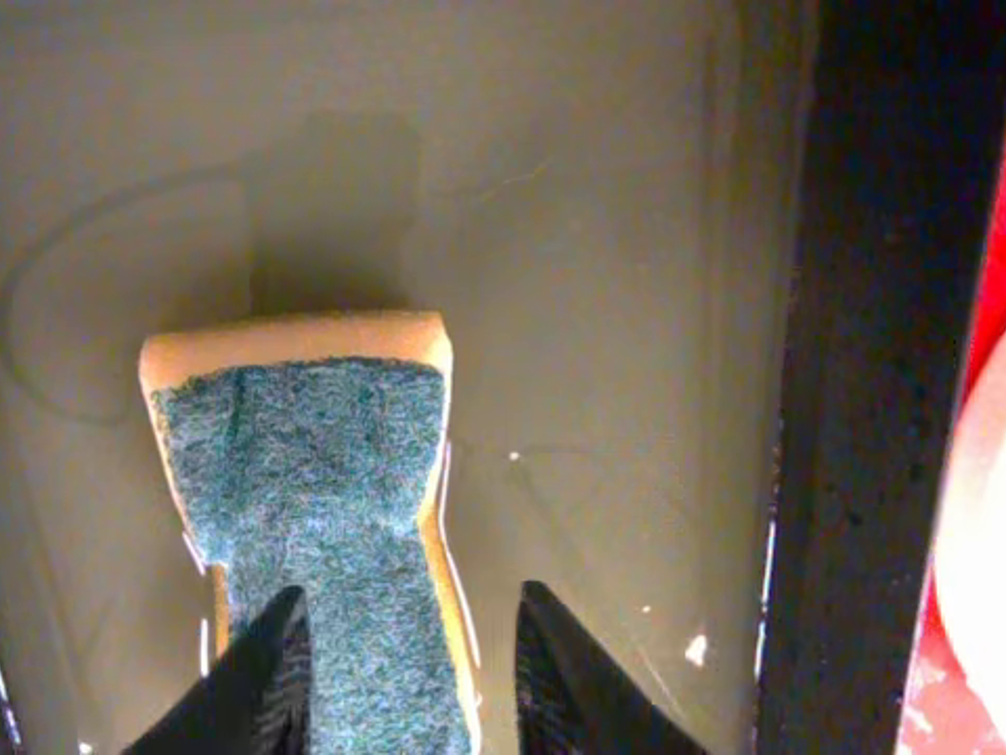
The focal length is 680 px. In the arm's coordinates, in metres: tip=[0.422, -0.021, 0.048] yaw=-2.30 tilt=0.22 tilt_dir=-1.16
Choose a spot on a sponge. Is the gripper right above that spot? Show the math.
Sponge: pixel (315, 462)
Spot straight below the gripper: (399, 529)
Gap right in the picture ~ -0.014 m
Gap up in the picture ~ 0.014 m
Picture right, in the arm's axes = (cos(yaw), sin(yaw)) = (cos(-2.30), sin(-2.30)) = (-0.666, -0.746)
Picture up, in the arm's axes = (-sin(yaw), cos(yaw)) = (0.746, -0.666)
Move = gap right * picture right + gap up * picture up = -0.014 * (-0.666, -0.746) + 0.014 * (0.746, -0.666) = (0.020, 0.001) m
Goal = tip + move = (0.422, -0.021) + (0.020, 0.001) = (0.442, -0.020) m
Length of the move = sqrt(0.020**2 + 0.001**2) = 0.02002 m
Lined up (within 0.02 m)? 0.02002 >= 0.02, so no
